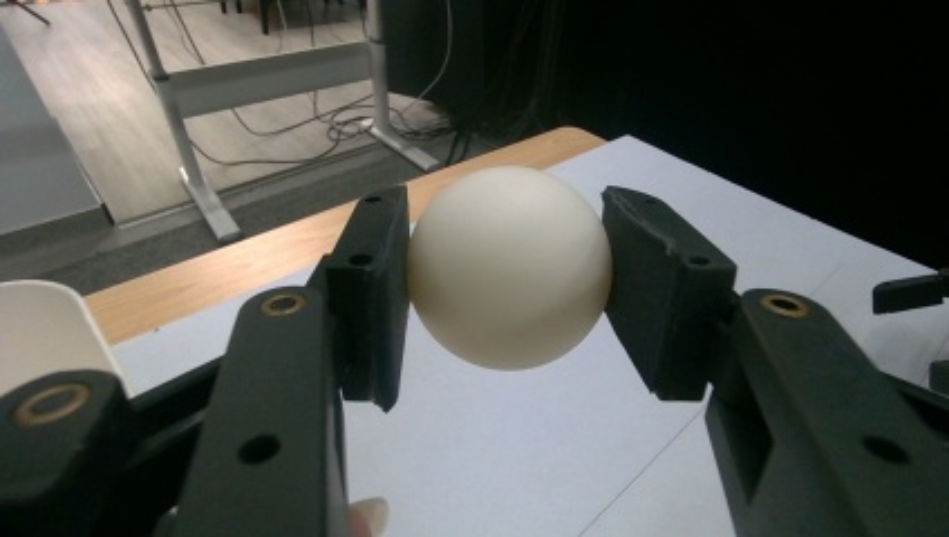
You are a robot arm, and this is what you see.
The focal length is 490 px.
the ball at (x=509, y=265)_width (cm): 4
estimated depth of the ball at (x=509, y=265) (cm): 10
